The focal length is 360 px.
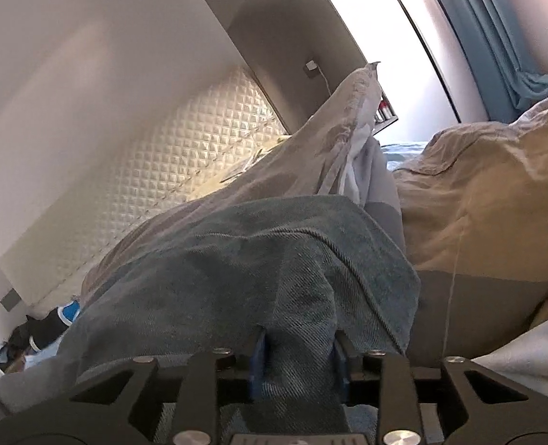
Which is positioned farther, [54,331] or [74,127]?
[74,127]

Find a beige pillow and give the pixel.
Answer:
(517,203)

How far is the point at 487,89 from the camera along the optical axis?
5.413 feet

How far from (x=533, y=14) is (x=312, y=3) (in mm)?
1079

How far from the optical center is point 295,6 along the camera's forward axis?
1593mm

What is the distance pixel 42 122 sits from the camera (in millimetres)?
1601

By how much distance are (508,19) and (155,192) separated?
1957 mm

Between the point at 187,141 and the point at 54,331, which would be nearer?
the point at 54,331

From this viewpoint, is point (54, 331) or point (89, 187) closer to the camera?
point (54, 331)

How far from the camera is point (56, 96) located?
1.60m

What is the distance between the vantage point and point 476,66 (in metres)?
1.61

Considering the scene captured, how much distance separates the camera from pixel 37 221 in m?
1.61

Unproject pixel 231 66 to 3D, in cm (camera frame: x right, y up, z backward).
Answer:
(-23.2, 82.4, -177.3)

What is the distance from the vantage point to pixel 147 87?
1.71 m

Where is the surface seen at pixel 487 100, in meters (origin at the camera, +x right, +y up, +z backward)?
(1.181, 0.721, -1.702)

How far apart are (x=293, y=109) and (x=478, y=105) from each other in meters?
1.00

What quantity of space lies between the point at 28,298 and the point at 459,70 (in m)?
2.62

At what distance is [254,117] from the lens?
1781 mm
